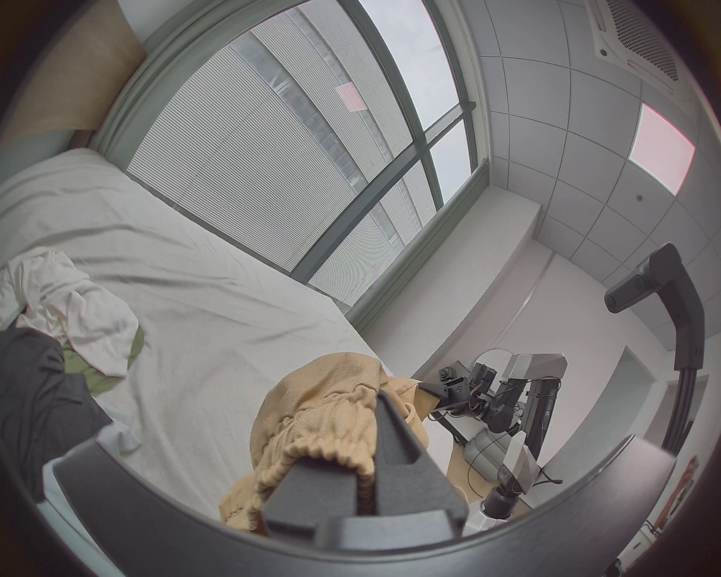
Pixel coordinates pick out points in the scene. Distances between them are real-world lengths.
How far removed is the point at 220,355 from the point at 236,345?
2.61 inches

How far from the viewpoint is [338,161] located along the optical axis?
1.232 m

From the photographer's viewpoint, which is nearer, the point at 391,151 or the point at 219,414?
the point at 219,414

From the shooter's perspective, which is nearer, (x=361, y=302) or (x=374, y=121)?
(x=374, y=121)

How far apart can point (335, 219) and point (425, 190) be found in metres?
1.003

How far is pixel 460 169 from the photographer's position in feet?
6.250

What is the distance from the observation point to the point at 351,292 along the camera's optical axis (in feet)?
6.385

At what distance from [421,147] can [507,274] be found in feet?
6.262

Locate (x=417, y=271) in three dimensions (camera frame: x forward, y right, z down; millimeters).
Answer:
(2220, 673, -205)

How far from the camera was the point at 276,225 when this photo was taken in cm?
123.1

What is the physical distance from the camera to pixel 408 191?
64.90 inches

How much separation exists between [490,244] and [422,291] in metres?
0.981

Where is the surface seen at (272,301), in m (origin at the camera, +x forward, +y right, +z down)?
(0.814, -0.385, 0.059)

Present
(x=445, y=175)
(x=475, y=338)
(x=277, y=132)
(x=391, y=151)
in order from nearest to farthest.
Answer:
(x=277, y=132)
(x=391, y=151)
(x=445, y=175)
(x=475, y=338)

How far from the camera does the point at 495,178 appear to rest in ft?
6.622

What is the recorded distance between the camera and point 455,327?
73.24 inches

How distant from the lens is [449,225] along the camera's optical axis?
2.109 meters

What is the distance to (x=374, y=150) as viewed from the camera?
133.1 cm

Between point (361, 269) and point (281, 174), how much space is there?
3.551 feet

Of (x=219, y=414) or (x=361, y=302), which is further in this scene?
(x=361, y=302)

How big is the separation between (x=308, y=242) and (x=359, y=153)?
0.791 m

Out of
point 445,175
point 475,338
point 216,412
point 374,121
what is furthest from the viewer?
point 475,338

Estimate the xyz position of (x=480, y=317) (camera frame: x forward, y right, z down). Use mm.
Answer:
(2291, 1598, 389)
